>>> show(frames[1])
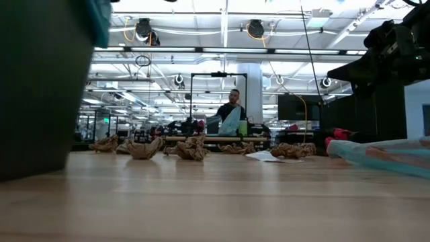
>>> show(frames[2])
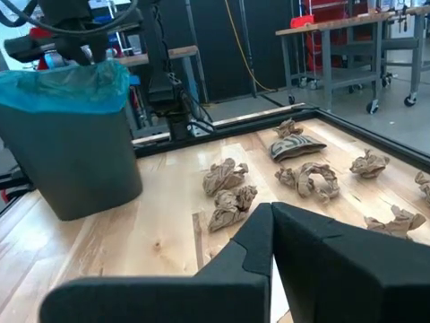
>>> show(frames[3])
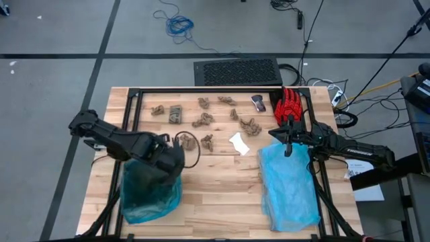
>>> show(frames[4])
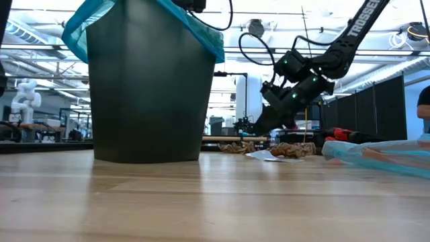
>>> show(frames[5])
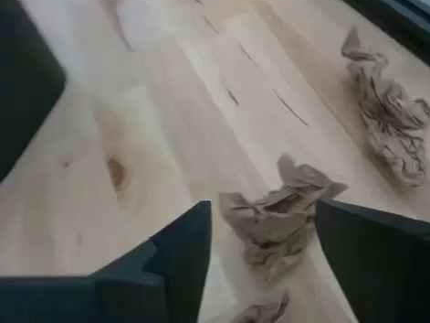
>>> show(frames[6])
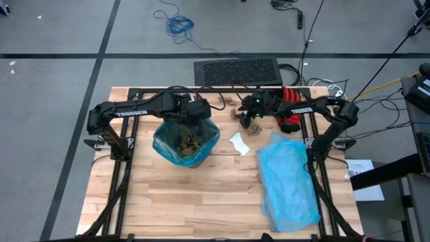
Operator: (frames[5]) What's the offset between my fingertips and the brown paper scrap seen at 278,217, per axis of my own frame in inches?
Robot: right by 0.4 inches, down by 0.8 inches and forward by 1.1 inches
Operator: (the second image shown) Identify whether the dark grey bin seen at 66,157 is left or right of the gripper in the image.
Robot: left
